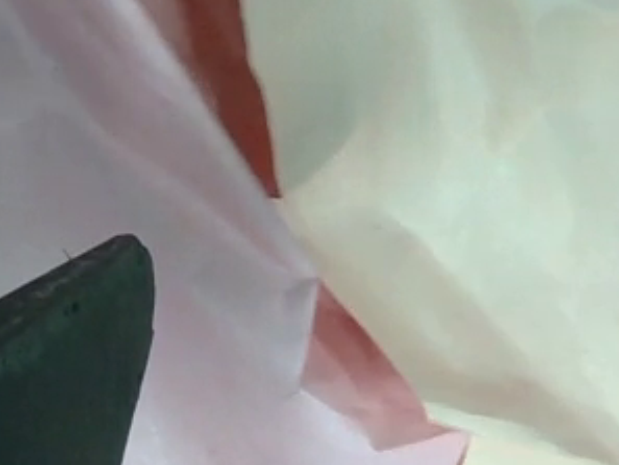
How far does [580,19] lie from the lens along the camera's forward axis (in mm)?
191

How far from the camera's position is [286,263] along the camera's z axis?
209 mm

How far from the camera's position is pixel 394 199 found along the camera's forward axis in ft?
0.640

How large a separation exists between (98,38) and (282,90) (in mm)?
38

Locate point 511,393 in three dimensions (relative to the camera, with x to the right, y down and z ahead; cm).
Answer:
(5.1, 4.0, 22.5)

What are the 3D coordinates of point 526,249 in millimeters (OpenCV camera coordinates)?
(52, 4, 211)

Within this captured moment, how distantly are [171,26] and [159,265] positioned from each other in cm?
5.3

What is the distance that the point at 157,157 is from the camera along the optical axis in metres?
0.193

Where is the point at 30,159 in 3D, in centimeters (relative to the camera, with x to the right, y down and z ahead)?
(-5.4, -1.5, 18.4)

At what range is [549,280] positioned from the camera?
0.709 feet

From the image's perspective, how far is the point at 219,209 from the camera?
202 millimetres

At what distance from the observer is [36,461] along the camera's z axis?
0.111 metres

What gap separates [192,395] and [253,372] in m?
0.015

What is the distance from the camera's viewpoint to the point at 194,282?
0.683 feet

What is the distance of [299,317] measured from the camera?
219mm

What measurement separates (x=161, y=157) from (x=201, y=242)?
0.022 m

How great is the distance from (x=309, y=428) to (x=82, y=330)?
12.2cm
